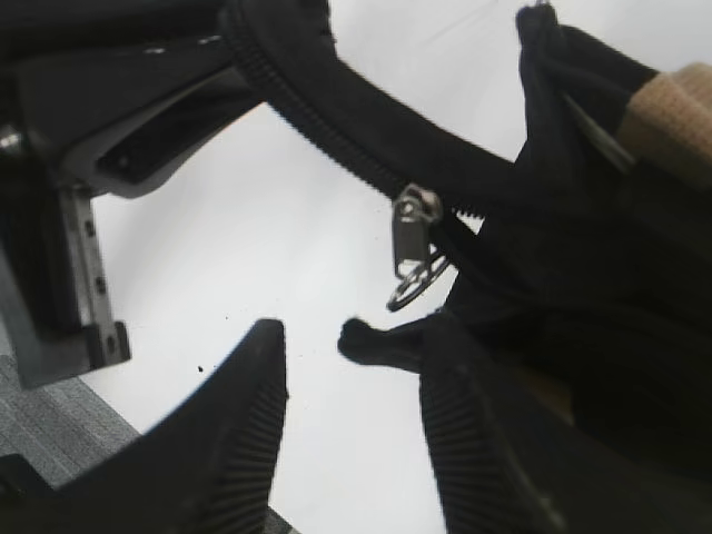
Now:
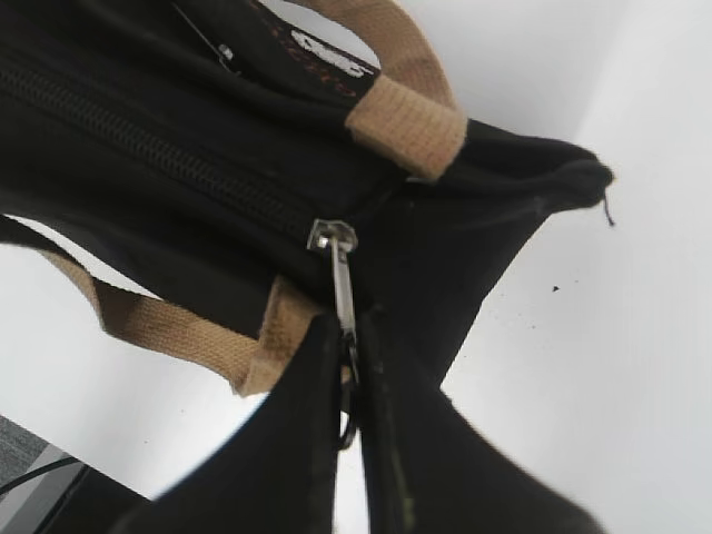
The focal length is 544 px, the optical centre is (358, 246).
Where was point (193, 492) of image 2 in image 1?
on the gripper
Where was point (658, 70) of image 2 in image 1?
out of view
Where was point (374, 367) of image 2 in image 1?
on the gripper
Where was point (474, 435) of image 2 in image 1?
on the gripper
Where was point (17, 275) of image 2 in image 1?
[362, 406]
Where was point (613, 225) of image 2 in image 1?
out of view
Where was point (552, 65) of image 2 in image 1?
out of view
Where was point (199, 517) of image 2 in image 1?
on the gripper
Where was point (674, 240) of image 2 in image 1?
out of view
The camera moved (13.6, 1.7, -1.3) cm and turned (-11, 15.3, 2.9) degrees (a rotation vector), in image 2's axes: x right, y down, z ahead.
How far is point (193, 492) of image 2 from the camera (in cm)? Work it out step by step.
Match in image 1: it moves with the camera, so can't triangulate
Estimated depth: about 6.2 cm
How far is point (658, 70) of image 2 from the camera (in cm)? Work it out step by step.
Match in image 1: out of view, so can't triangulate
Estimated depth: about 28.9 cm
